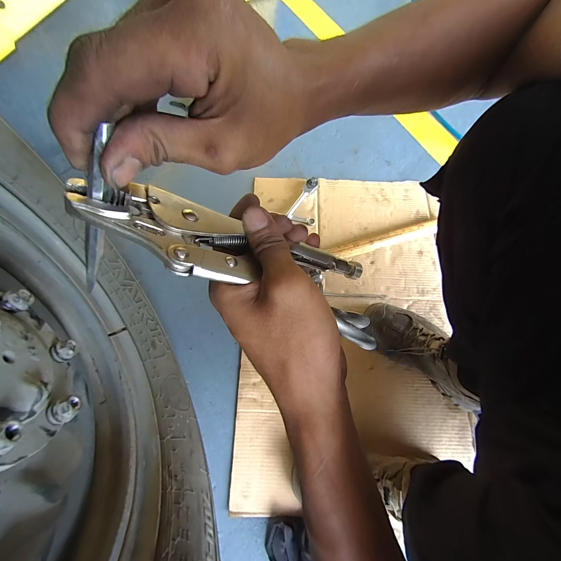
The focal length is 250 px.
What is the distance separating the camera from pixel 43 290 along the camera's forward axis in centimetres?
31.9

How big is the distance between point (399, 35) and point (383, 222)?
0.521 metres

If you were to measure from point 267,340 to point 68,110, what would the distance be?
135 millimetres

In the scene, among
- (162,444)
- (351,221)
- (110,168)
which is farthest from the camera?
(351,221)

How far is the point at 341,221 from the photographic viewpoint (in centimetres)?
67.3

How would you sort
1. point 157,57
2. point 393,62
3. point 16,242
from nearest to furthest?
point 157,57
point 393,62
point 16,242

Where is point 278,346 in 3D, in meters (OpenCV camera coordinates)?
(-0.001, 0.037, 0.142)

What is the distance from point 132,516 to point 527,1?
54.8 cm

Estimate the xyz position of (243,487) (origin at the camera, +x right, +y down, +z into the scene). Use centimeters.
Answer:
(-6.9, 38.5, 46.8)

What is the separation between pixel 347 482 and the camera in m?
0.139

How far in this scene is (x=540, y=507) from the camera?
0.220 meters

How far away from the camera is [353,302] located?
1.930ft

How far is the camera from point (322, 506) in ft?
0.443

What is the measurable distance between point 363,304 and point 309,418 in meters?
0.481

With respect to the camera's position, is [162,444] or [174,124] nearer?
[174,124]

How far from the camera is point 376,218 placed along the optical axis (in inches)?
26.59

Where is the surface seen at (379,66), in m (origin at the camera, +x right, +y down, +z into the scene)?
(0.071, -0.154, 0.181)

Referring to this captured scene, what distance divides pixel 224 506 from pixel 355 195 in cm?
75.9

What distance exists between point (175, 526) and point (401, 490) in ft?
1.041

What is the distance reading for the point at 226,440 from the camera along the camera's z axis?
19.48 inches

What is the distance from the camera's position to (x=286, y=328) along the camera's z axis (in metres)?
0.140

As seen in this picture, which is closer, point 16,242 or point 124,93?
point 124,93

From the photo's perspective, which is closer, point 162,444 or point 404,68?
point 404,68
